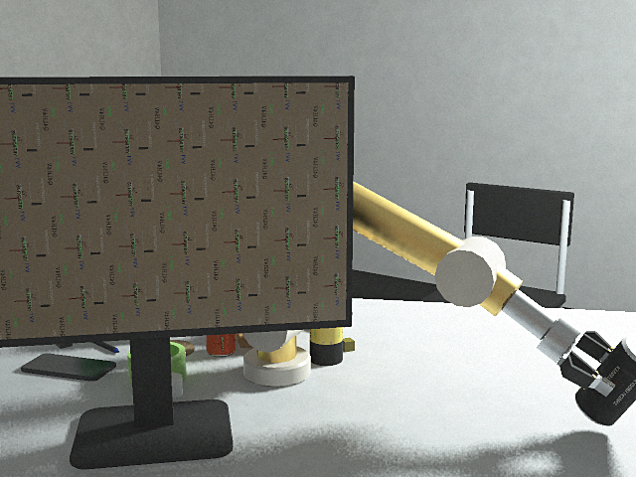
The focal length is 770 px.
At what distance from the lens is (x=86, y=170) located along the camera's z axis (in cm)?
100.9

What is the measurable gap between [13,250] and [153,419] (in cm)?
31.2

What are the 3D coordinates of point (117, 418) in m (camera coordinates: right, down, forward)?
(-0.297, 0.268, 1.141)

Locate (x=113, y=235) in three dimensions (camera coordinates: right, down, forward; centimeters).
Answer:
(-27.5, -0.5, 103.4)

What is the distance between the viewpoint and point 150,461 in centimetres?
103.2

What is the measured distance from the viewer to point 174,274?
1061 mm

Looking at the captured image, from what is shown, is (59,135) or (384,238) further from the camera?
(384,238)

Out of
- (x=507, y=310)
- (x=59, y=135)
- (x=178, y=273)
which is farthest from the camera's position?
(x=507, y=310)

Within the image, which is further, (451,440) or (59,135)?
(451,440)

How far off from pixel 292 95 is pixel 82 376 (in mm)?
618

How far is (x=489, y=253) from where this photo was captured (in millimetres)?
1143

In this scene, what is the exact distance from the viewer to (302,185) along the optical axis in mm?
1063

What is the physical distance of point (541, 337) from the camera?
1120 mm

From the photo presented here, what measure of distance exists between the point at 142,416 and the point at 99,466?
0.351ft

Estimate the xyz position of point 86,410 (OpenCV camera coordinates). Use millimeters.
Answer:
(-350, 261, 1166)

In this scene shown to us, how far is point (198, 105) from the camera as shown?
1014 mm

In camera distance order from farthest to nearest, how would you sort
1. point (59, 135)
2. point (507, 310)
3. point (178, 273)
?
point (507, 310)
point (178, 273)
point (59, 135)

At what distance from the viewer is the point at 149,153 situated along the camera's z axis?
1017 mm

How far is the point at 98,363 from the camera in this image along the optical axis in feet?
4.432

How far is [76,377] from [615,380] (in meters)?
0.855

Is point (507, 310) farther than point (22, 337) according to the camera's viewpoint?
Yes

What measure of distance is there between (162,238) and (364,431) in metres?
0.404

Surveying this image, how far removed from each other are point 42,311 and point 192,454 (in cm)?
28.1
